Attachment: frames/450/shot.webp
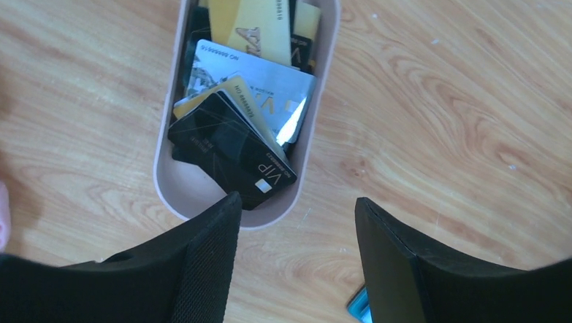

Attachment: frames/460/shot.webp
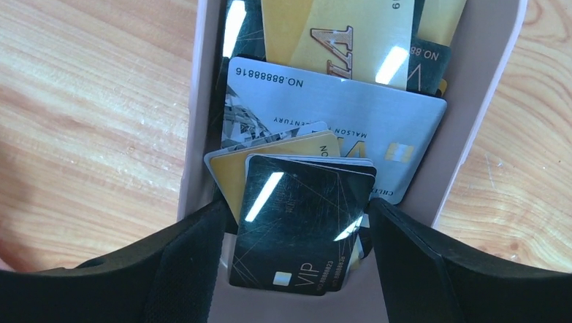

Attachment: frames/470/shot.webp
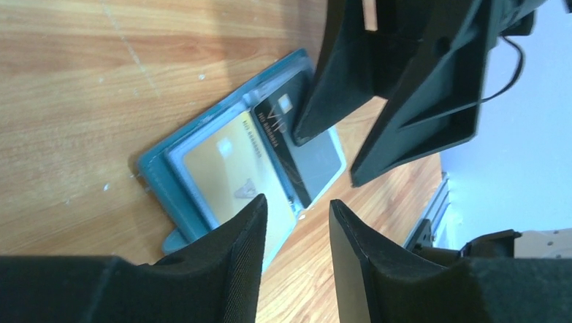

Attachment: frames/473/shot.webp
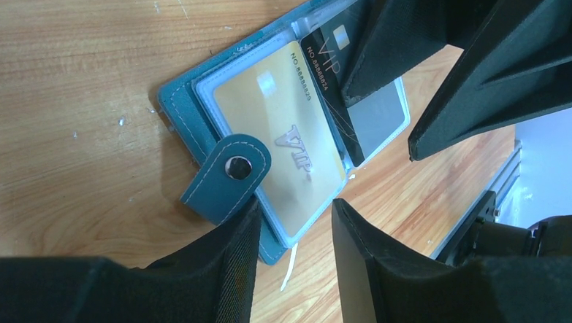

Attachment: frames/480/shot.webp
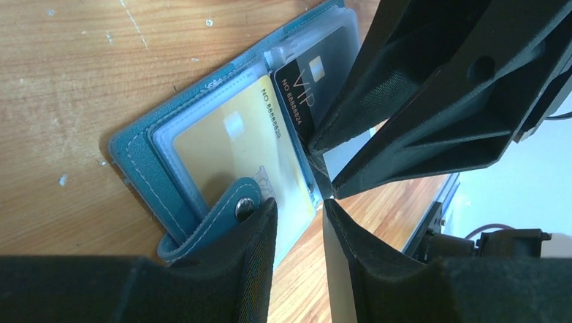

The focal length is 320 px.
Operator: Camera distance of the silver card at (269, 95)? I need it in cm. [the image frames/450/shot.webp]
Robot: ~23.3 cm
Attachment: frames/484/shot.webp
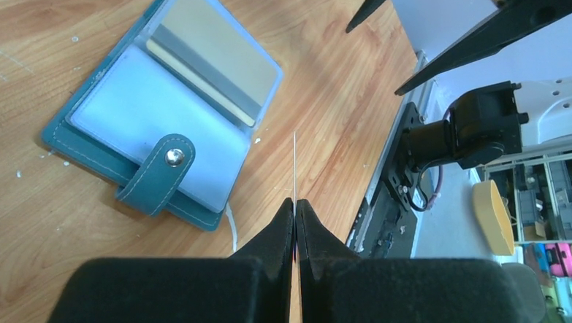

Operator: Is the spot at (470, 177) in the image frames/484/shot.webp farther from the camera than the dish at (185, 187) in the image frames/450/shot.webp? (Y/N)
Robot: Y
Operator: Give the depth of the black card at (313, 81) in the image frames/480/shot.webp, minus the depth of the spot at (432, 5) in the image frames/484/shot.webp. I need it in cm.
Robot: -45.3 cm
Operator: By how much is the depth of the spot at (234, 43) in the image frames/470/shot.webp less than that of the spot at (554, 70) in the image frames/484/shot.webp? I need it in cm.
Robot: 38.9 cm
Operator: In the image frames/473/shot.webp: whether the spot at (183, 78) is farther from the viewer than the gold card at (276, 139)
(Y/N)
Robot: N
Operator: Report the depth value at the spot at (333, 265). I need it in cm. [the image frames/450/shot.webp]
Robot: ~29.7 cm
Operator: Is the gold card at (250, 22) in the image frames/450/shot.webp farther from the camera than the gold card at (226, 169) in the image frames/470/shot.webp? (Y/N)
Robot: Y
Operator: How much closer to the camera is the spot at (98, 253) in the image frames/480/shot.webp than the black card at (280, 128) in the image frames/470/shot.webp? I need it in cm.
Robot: 10.5 cm
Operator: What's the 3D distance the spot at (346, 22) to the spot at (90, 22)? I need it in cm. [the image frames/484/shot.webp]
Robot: ~32.2 cm
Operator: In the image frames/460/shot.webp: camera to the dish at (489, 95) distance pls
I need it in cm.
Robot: ~10.5 cm
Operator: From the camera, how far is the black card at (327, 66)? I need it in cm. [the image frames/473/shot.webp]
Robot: ~16.7 cm
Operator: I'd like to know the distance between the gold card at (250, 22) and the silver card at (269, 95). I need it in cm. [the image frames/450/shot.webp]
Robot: ~5.1 cm
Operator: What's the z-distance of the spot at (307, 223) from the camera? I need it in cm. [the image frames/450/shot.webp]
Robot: ~28.3 cm
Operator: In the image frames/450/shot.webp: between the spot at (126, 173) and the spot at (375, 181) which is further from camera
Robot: the spot at (375, 181)
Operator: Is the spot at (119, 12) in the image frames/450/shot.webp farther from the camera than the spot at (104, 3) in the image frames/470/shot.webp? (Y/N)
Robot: Y
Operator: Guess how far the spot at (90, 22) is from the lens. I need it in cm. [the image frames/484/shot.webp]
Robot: ~17.7 cm
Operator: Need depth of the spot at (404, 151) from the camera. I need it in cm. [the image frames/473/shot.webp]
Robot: ~26.4 cm
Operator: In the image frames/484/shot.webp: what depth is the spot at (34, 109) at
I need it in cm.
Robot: ~15.1 cm
